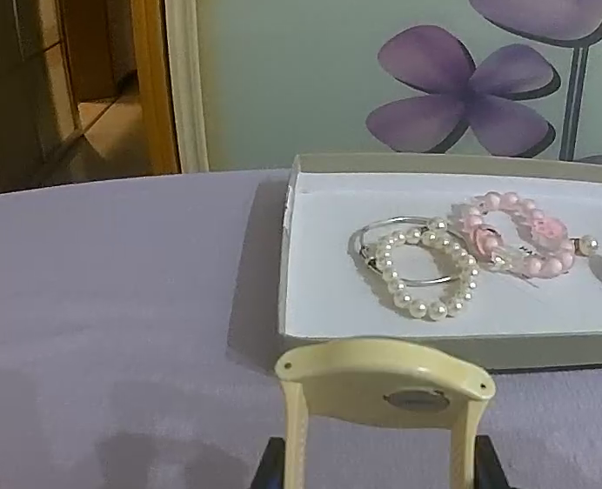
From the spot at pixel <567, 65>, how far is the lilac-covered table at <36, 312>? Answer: They're about 72.5 cm apart.
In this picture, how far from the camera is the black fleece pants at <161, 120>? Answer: I'd need a view that shows the black fleece pants, and this one doesn't.
